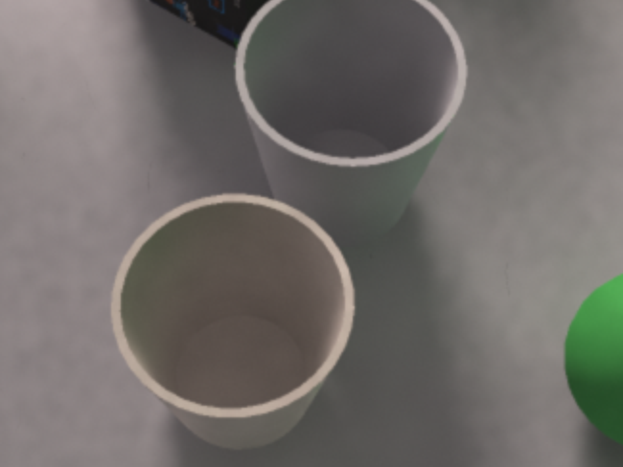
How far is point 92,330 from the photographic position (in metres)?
0.46

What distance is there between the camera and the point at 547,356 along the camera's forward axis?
0.46 meters

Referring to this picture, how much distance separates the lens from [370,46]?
0.45 metres

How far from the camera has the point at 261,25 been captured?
421mm

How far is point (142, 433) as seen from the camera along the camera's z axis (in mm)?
439

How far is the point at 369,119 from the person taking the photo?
48.7cm

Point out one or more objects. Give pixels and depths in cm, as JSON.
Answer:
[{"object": "cup", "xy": [349, 98], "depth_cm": 48.0}]

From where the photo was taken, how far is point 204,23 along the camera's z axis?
517mm

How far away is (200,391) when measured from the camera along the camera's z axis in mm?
443
